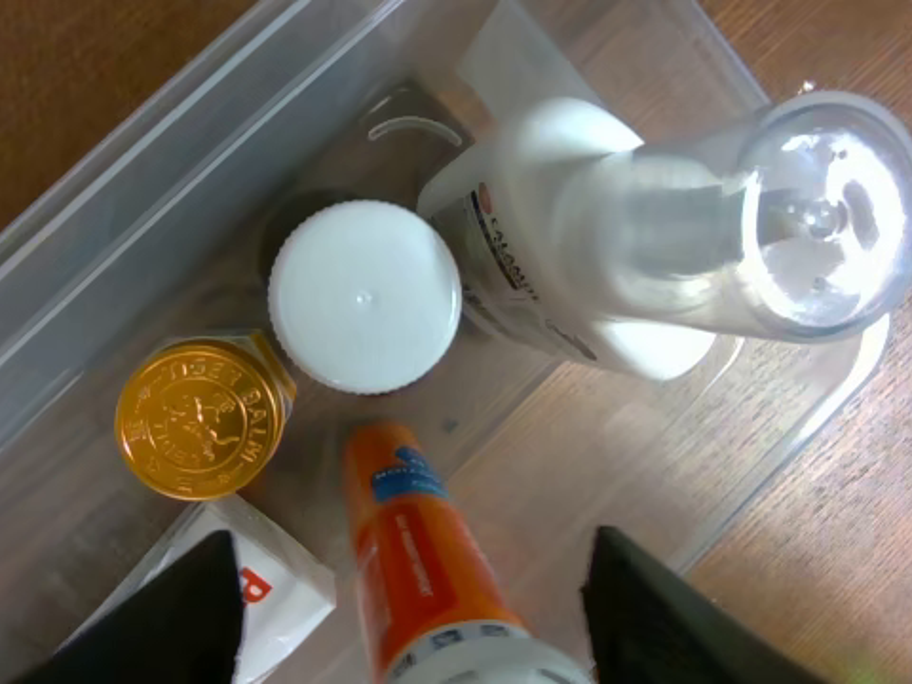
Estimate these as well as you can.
The gripper is lined up with the white bottle seen at (508, 206) once it moves 1.7 centimetres right and 4.4 centimetres up.
